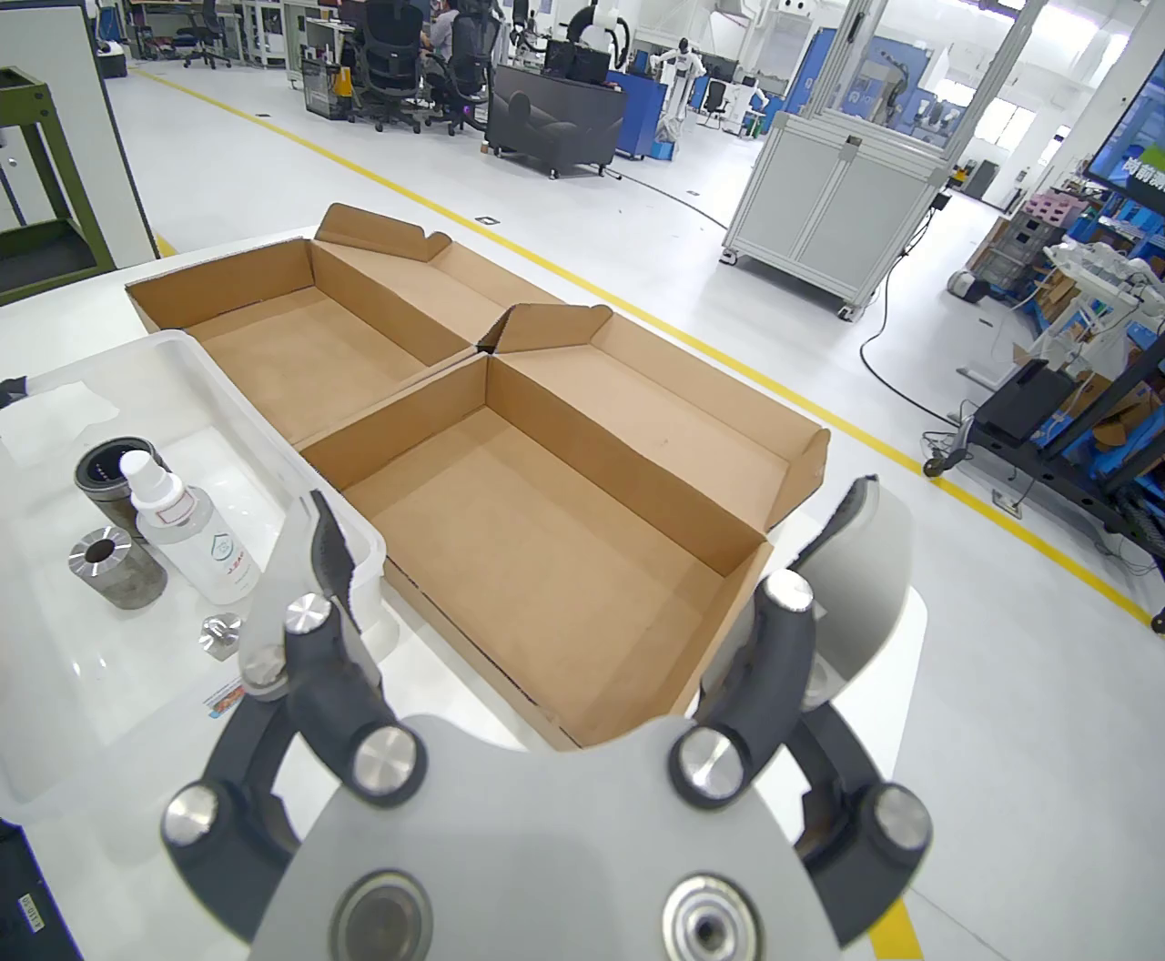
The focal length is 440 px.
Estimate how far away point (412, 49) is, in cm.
318.2
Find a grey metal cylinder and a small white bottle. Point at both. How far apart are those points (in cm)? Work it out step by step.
Grey metal cylinder: at (116, 566), depth: about 26.4 cm
Small white bottle: at (185, 533), depth: about 24.8 cm
Gap across the image: about 7.2 cm
Depth gap = 26.4 - 24.8 = 1.6 cm
Straight-line distance = sqrt(gap across the image^2 + depth gap^2) = sqrt(7.2^2 + 1.6^2) = 7.4 cm
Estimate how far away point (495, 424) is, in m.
0.474
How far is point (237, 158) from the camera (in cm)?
247.9
